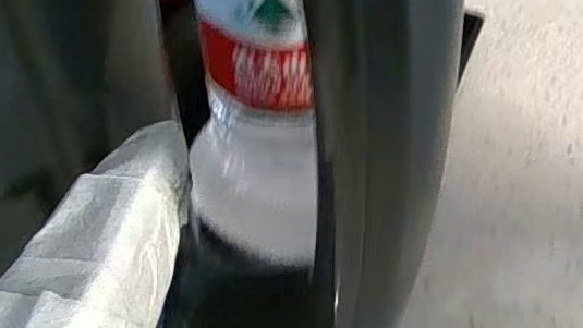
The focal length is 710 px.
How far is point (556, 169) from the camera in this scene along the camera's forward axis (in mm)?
342

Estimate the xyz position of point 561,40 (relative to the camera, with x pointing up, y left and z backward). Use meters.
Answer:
(0.075, -0.164, -0.414)

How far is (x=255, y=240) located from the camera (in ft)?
0.953

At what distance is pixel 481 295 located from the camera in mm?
293

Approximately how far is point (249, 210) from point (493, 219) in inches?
4.45

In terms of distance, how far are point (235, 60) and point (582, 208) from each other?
18.2 cm

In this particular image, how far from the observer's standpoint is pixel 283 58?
9.96 inches

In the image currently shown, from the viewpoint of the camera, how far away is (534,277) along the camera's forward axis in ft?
0.982

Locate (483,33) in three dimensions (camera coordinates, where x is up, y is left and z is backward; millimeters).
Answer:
(79, -116, -418)

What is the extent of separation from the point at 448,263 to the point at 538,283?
4.0 centimetres

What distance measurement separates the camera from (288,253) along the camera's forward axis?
28.3 centimetres

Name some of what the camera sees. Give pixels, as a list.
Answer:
- kettle handle [384,52]

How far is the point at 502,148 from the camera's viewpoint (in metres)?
0.353

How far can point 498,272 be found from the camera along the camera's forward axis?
301mm

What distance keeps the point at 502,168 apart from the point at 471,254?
0.058 m
